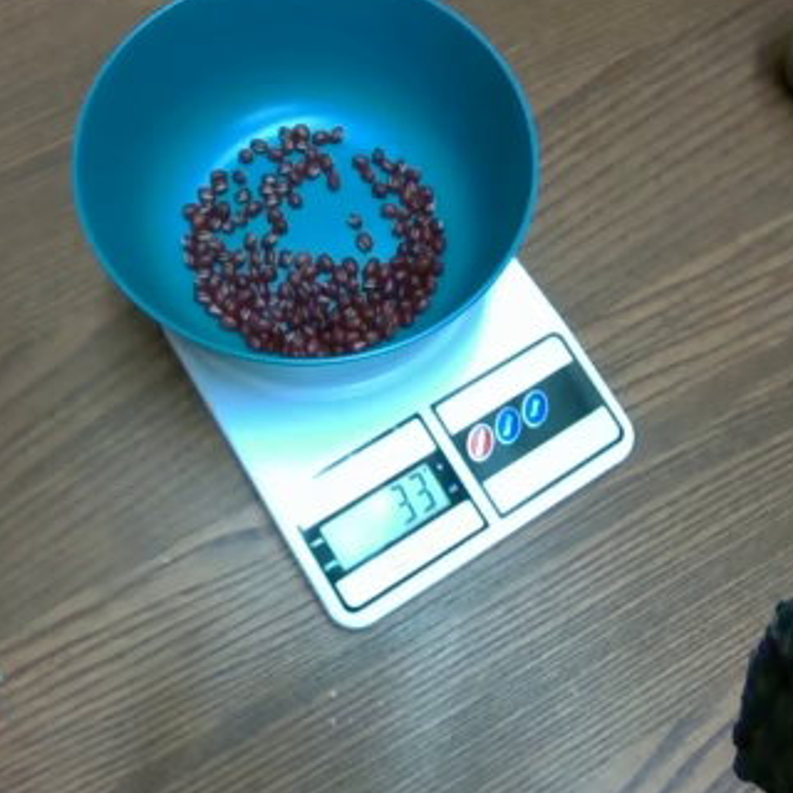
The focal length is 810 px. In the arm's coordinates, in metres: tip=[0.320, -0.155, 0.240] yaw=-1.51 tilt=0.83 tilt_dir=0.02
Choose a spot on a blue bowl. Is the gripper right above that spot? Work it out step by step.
Blue bowl: at (318, 48)
Spot straight below the gripper: (346, 680)
Error right in the picture ≈ -0.017 m
Error up in the picture ≈ 0.249 m
Picture right, in the arm's axes = (cos(yaw), sin(yaw)) = (cos(-1.51), sin(-1.51)) = (0.061, -0.998)
Picture up, in the arm's axes = (-sin(yaw), cos(yaw)) = (0.998, 0.061)
Move = error right × picture right + error up × picture up = -0.017 × (0.061, -0.998) + 0.249 × (0.998, 0.061) = (0.247, 0.032) m
Target = tip + move = (0.320, -0.155) + (0.247, 0.032) = (0.567, -0.123) m
Distance to move = √(0.247² + 0.032²) = 0.249 m
Lined up (within 0.02 m)? 0.249 ≥ 0.02, so no
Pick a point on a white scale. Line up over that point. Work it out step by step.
White scale: at (412, 449)
Spot straight below the gripper: (346, 680)
Error right in the picture ≈ 0.026 m
Error up in the picture ≈ 0.090 m
Picture right, in the arm's axes = (cos(yaw), sin(yaw)) = (cos(-1.51), sin(-1.51)) = (0.061, -0.998)
Picture up, in the arm's axes = (-sin(yaw), cos(yaw)) = (0.998, 0.061)
Move = error right × picture right + error up × picture up = 0.026 × (0.061, -0.998) + 0.090 × (0.998, 0.061) = (0.091, -0.020) m
Target = tip + move = (0.320, -0.155) + (0.091, -0.020) = (0.411, -0.175) m
Distance to move = √(0.091² + (-0.020)²) = 0.093 m
Lined up already (within 0.02 m)? 0.093 ≥ 0.02, so no
